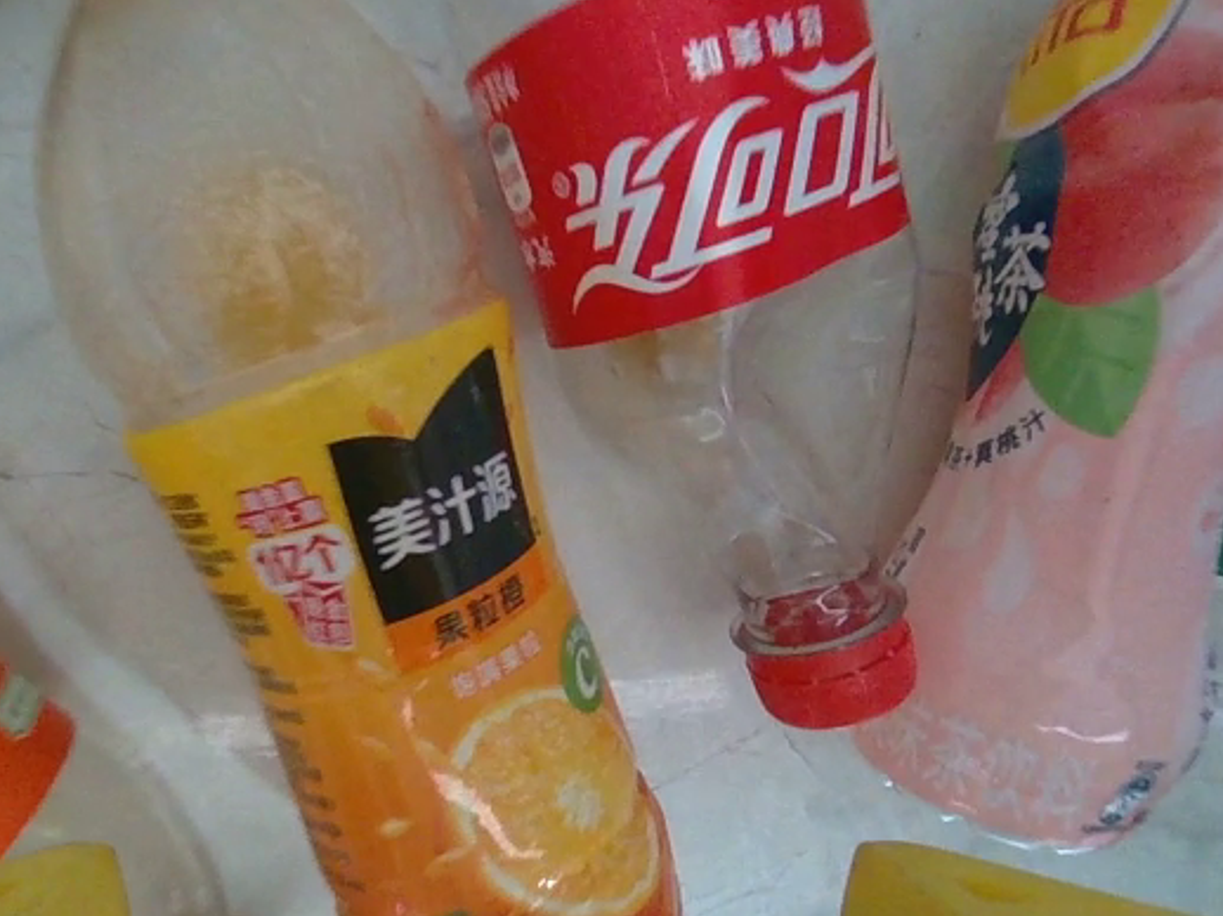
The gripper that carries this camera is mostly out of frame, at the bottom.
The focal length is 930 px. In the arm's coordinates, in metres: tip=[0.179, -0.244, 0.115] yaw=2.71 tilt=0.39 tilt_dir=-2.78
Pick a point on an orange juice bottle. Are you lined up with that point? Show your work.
Orange juice bottle: at (263, 241)
Where the gripper would land: (401, 734)
Offset right in the picture ≈ -0.017 m
Offset up in the picture ≈ 0.067 m
Picture right, in the arm's axes = (cos(yaw), sin(yaw)) = (cos(2.71), sin(2.71)) = (-0.908, 0.418)
Picture up, in the arm's axes = (-sin(yaw), cos(yaw)) = (-0.418, -0.908)
Move = offset right × picture right + offset up × picture up = -0.017 × (-0.908, 0.418) + 0.067 × (-0.418, -0.908) = (-0.013, -0.068) m
Goal = tip + move = (0.179, -0.244) + (-0.013, -0.068) = (0.166, -0.312) m
Distance to move = √((-0.013)² + (-0.068)²) = 0.069 m
Lined up (within 0.02 m)? 0.069 ≥ 0.02, so no
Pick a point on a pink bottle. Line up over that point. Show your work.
Pink bottle: at (1054, 563)
Where the gripper would land: (401, 734)
Offset right in the picture ≈ 0.120 m
Offset up in the picture ≈ 0.017 m
Picture right, in the arm's axes = (cos(yaw), sin(yaw)) = (cos(2.71), sin(2.71)) = (-0.908, 0.418)
Picture up, in the arm's axes = (-sin(yaw), cos(yaw)) = (-0.418, -0.908)
Move = offset right × picture right + offset up × picture up = 0.120 × (-0.908, 0.418) + 0.017 × (-0.418, -0.908) = (-0.116, 0.035) m
Goal = tip + move = (0.179, -0.244) + (-0.116, 0.035) = (0.063, -0.209) m
Distance to move = √((-0.116)² + 0.035²) = 0.121 m
Lined up before the move (within 0.02 m)? 0.121 ≥ 0.02, so no
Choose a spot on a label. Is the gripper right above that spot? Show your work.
Label: at (688, 126)
Where the gripper would land: (401, 734)
Offset right in the picture ≈ 0.040 m
Offset up in the picture ≈ 0.083 m
Picture right, in the arm's axes = (cos(yaw), sin(yaw)) = (cos(2.71), sin(2.71)) = (-0.908, 0.418)
Picture up, in the arm's axes = (-sin(yaw), cos(yaw)) = (-0.418, -0.908)
Move = offset right × picture right + offset up × picture up = 0.040 × (-0.908, 0.418) + 0.083 × (-0.418, -0.908) = (-0.071, -0.059) m
Goal = tip + move = (0.179, -0.244) + (-0.071, -0.059) = (0.108, -0.303) m
Distance to move = √((-0.071)² + (-0.059)²) = 0.092 m
Lined up (within 0.02 m)? 0.092 ≥ 0.02, so no
